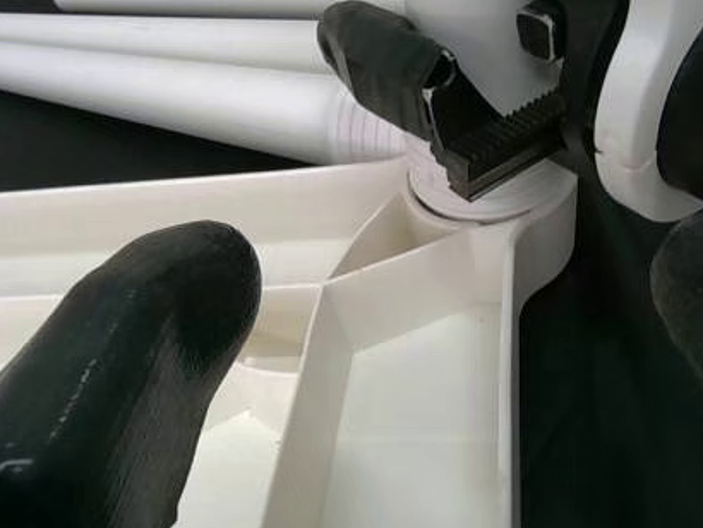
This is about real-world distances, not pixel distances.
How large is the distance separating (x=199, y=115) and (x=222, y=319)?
9.90 inches

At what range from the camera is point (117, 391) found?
0.066 metres

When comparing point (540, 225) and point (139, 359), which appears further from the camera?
point (540, 225)

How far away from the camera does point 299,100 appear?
0.923ft

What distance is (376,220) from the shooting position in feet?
0.797

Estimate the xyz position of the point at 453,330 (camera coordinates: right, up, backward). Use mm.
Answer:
(34, -22, -233)

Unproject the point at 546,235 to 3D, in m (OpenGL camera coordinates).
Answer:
(0.066, 0.010, -0.232)

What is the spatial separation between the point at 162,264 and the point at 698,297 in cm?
6.8

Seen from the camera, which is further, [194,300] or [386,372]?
[386,372]

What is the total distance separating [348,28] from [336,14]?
0.013 metres

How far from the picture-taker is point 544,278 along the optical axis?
245 mm

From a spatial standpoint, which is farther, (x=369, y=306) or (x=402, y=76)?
(x=369, y=306)

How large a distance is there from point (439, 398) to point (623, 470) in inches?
2.31

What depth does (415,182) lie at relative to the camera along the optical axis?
0.763ft

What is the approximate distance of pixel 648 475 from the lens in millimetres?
206

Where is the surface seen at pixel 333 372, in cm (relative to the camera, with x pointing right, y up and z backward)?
(-0.5, -3.4, -22.5)

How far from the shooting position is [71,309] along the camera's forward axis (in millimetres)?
74

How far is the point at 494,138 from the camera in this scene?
0.170 meters

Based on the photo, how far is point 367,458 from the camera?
0.212m

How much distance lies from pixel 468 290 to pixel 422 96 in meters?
0.088

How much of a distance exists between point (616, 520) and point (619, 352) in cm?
5.9

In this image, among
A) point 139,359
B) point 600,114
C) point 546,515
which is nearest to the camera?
point 139,359

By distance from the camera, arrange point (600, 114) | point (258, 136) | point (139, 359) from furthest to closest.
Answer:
point (258, 136) > point (600, 114) > point (139, 359)
